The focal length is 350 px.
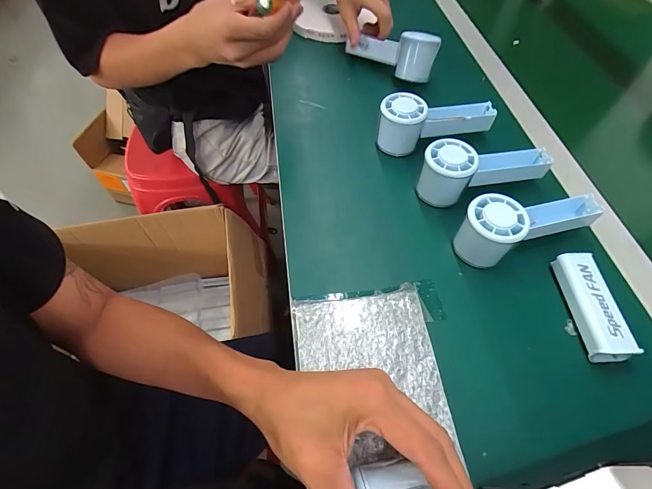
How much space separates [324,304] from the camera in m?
0.342

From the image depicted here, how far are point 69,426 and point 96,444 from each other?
0.033 m

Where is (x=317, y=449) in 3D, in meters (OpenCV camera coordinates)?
(-0.005, 0.129, 0.218)

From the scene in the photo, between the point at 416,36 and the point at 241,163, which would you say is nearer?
the point at 416,36

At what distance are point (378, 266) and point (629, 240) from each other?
28.2 centimetres

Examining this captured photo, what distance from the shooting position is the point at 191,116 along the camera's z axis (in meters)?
0.664

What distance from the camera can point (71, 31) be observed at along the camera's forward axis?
449 mm

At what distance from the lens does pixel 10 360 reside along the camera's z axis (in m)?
0.343

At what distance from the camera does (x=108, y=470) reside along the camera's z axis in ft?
1.162

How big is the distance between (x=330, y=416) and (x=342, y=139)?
1.218ft

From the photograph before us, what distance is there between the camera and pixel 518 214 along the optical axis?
1.109 ft

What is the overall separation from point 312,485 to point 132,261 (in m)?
0.918

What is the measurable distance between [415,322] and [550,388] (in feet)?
0.477

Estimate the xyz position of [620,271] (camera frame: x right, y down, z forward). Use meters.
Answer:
(0.301, 0.028, 0.355)

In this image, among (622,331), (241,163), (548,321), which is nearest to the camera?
(622,331)

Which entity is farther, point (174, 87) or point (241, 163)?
point (241, 163)

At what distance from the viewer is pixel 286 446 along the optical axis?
0.738ft

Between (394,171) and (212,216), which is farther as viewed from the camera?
(212,216)

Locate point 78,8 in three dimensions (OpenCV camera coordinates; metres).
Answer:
(-0.312, -0.299, 0.439)

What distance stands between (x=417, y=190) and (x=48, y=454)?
474 mm

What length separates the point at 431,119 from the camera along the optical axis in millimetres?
443

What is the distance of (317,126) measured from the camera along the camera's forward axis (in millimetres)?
488

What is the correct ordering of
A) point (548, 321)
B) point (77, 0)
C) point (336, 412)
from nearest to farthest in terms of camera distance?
point (336, 412) < point (548, 321) < point (77, 0)
